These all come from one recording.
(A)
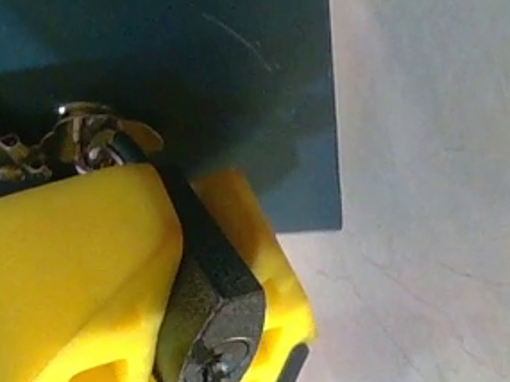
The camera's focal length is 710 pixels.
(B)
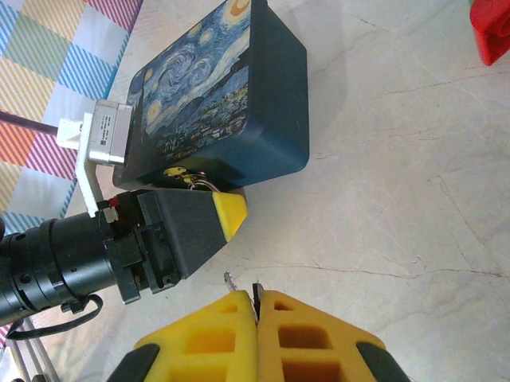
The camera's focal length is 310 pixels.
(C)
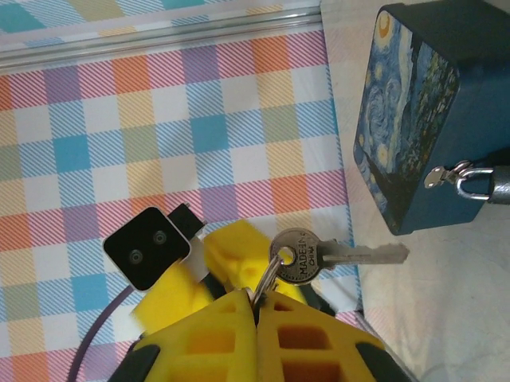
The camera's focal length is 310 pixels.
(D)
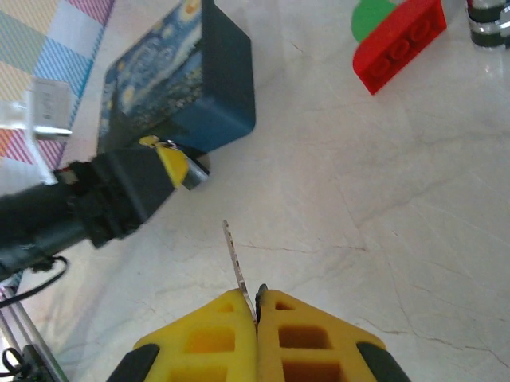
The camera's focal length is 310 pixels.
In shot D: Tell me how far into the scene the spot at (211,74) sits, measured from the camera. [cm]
25.9
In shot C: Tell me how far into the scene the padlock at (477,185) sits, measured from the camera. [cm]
23.7
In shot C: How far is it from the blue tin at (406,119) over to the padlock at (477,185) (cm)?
7.2
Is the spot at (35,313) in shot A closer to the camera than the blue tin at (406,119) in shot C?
Yes
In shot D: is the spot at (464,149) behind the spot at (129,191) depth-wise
No
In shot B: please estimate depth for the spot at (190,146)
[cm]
21.6
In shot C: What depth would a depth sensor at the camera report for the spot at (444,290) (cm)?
36.0
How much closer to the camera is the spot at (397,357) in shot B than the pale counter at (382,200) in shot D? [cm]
4.9
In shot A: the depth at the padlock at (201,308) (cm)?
9.6
